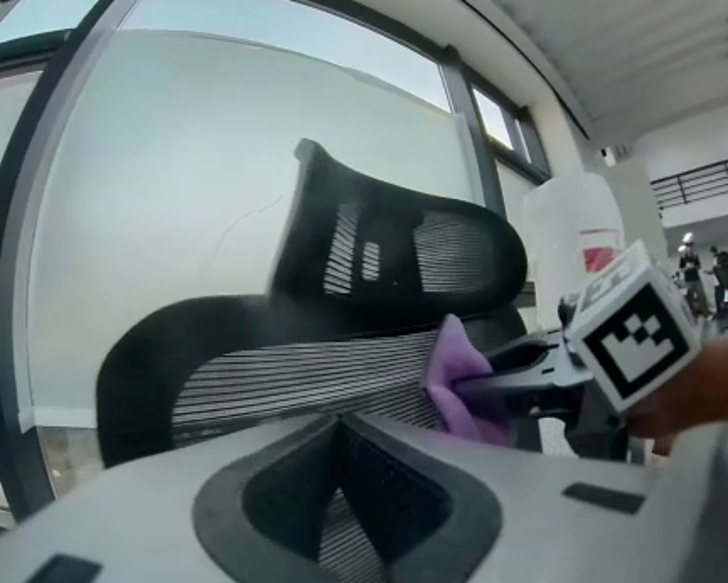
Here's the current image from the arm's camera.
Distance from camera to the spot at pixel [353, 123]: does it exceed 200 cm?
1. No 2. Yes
1.
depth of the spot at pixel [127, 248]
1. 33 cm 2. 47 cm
2.
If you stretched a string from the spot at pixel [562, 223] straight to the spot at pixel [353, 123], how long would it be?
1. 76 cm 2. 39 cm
1.
